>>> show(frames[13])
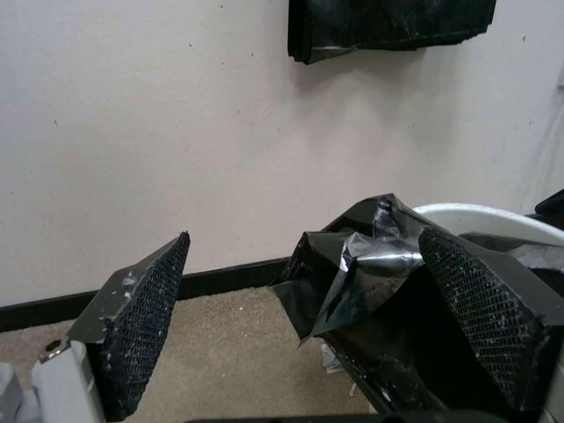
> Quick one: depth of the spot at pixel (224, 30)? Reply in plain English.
About 50.0 centimetres.
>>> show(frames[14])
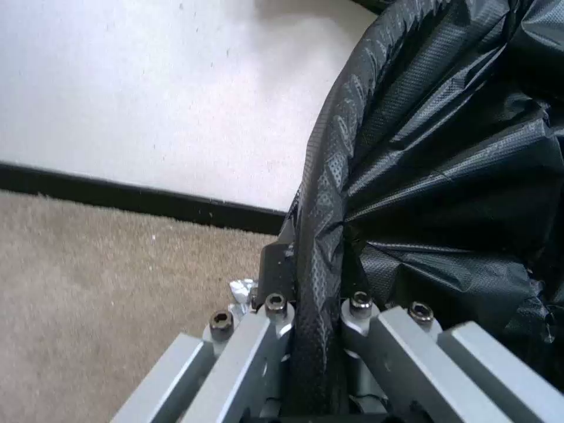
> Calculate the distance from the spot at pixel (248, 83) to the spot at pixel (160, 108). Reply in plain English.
Around 16.7 centimetres, point to point.
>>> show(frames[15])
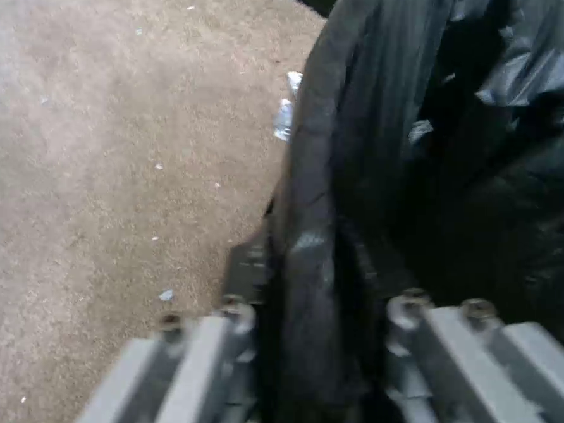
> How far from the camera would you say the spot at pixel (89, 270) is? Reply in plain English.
Looks like 30.9 centimetres.
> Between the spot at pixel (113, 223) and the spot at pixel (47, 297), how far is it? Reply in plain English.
7.8 centimetres or so.
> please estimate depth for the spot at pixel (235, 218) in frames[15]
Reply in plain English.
Maybe 37.2 centimetres.
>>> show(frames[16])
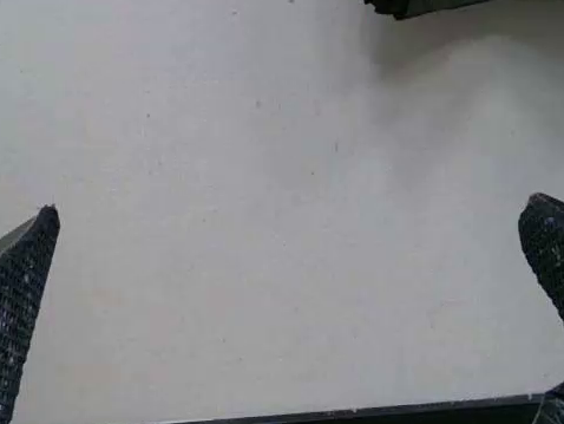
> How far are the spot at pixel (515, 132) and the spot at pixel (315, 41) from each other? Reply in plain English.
They're about 20.6 centimetres apart.
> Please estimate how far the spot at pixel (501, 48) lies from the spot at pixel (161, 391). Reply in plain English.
Best guess: 43.6 centimetres.
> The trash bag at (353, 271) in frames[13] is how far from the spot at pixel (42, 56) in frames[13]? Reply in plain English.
The distance is about 57.5 centimetres.
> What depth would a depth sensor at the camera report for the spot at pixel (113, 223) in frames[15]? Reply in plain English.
The camera is 32.8 centimetres from the spot at pixel (113, 223) in frames[15].
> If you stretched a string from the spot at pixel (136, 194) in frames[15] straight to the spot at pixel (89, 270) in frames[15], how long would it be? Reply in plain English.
They're about 7.5 centimetres apart.
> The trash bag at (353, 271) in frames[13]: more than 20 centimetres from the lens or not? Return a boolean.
true
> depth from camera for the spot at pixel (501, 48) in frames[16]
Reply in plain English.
Roughly 52.1 centimetres.
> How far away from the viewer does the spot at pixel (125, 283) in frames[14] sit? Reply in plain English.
Approximately 52.2 centimetres.
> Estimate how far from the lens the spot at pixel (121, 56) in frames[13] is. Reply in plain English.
The depth is 49.4 centimetres.
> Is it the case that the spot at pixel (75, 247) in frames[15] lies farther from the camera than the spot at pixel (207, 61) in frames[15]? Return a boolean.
false
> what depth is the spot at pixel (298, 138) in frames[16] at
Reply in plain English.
The depth is 52.7 centimetres.
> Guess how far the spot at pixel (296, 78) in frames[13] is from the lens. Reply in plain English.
The spot at pixel (296, 78) in frames[13] sits about 54.6 centimetres away.
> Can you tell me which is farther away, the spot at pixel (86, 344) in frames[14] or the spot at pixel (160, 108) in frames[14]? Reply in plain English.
Probably the spot at pixel (160, 108) in frames[14].
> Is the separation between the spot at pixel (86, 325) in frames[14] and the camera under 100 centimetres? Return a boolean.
true
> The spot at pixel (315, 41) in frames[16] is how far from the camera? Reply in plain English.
Depth: 49.5 centimetres.
